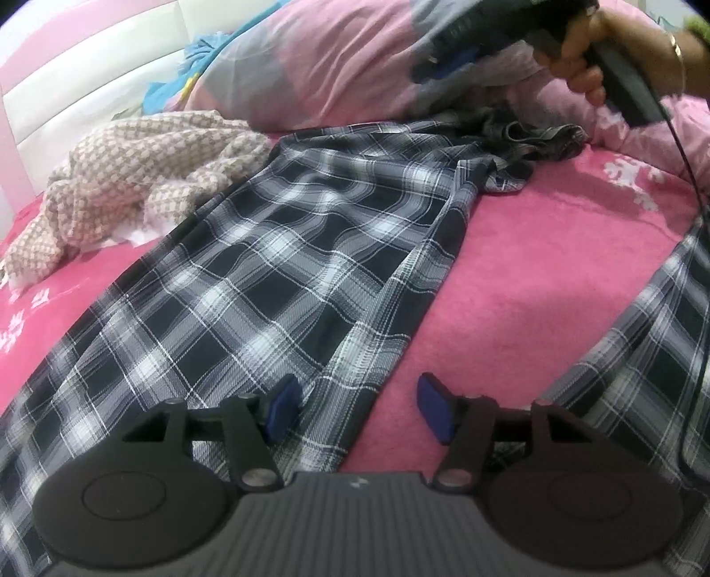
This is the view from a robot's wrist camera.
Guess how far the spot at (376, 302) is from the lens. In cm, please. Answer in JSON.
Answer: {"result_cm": 18.7}
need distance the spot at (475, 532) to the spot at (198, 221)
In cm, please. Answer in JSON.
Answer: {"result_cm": 29.8}
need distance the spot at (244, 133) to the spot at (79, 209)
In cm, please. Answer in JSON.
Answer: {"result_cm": 21.1}
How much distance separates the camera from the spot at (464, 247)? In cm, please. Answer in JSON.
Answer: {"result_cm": 22.2}
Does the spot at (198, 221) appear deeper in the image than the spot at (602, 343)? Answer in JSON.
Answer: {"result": true}
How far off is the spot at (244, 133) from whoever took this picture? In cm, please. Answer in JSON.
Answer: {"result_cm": 31.5}
